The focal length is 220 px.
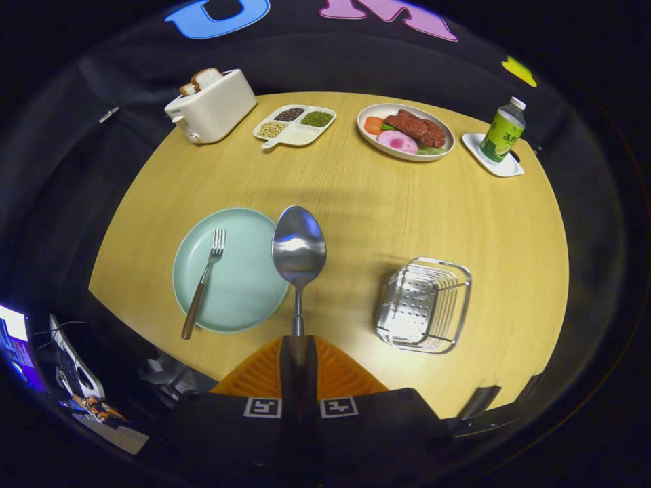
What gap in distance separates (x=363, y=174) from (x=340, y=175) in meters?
0.040

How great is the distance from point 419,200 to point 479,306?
20.8 cm

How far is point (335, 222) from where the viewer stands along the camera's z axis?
1.081 ft

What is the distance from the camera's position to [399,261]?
0.975 feet

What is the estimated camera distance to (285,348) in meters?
0.113

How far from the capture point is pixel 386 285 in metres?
0.284

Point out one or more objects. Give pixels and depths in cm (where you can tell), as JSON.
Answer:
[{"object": "pale green plate", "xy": [248, 305], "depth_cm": 28.6}, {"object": "fork", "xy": [204, 281], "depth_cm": 29.2}, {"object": "metal spoon", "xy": [299, 249], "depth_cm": 16.4}, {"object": "wire cutlery holder", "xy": [424, 305]}, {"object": "white toaster", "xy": [211, 105], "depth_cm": 34.8}, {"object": "green bottle", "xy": [503, 132]}]

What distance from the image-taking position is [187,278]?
30.4 centimetres

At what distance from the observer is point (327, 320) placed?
0.275m

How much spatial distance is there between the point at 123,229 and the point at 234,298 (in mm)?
388

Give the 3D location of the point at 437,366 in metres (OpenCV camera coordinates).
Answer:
(0.161, 0.188, 0.233)

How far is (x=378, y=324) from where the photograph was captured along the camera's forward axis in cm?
26.6

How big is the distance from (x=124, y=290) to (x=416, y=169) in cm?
63.6

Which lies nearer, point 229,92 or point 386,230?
point 386,230

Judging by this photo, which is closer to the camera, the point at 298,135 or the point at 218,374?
the point at 218,374

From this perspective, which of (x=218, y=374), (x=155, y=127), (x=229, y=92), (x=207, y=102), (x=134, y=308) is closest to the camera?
(x=218, y=374)

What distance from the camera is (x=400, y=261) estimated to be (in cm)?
29.7

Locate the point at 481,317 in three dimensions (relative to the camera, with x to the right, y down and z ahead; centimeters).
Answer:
(23.2, 11.7, 24.9)
